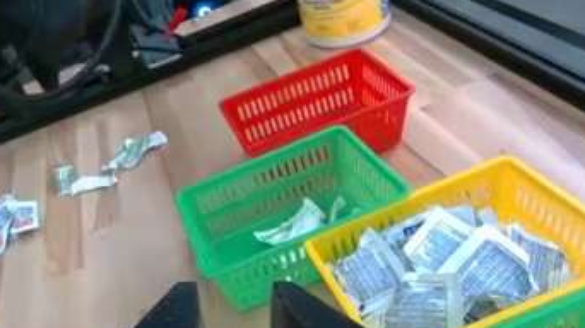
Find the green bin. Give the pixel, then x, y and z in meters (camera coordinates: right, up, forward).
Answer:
(291, 205), at (-0.003, -0.037, 0.488)

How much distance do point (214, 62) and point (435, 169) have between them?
38.8cm

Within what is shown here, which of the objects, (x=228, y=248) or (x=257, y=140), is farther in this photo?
(x=257, y=140)

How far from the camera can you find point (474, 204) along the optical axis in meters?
0.405

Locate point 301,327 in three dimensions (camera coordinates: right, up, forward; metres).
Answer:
(0.001, -0.027, 0.091)

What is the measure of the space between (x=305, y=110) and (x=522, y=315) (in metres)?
0.331

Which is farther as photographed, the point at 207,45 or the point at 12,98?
the point at 207,45

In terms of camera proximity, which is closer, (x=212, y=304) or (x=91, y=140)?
(x=212, y=304)

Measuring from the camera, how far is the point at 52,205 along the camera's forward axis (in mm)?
575

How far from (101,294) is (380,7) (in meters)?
0.474

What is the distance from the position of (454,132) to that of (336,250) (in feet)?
0.688

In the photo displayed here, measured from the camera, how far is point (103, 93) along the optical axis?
0.750 m

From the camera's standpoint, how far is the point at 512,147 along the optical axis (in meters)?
0.500

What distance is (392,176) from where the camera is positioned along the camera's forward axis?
405 millimetres

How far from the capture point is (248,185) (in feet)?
1.530

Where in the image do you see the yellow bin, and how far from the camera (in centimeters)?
(471, 262), 33.7 centimeters

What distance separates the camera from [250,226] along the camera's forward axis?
1.574 feet

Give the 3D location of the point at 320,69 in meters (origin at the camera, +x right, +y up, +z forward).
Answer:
(0.024, 0.093, 0.574)

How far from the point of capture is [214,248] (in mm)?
464
